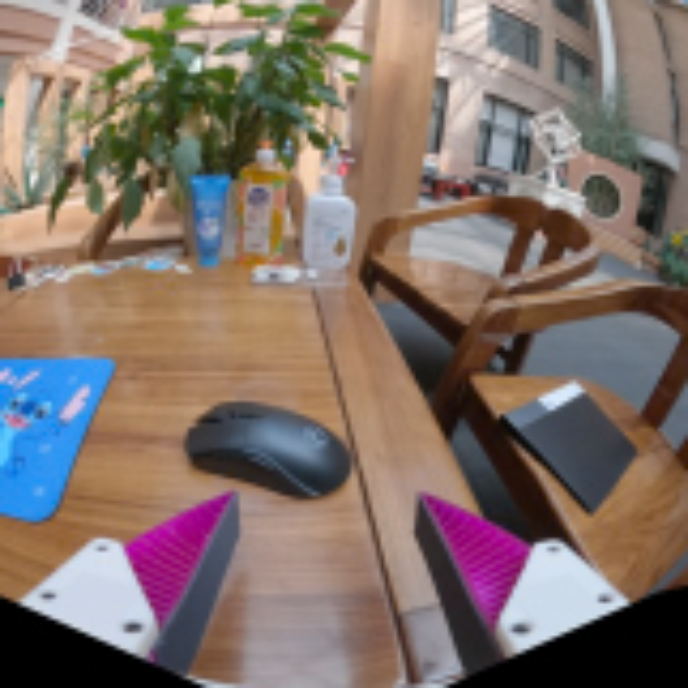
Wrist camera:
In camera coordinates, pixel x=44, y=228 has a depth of 64 inches.
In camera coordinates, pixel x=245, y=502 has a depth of 9 inches.
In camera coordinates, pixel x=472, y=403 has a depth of 28 inches.
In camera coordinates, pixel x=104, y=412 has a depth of 11 inches.
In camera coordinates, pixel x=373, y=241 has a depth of 51 inches.
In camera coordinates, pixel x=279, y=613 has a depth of 7 inches.
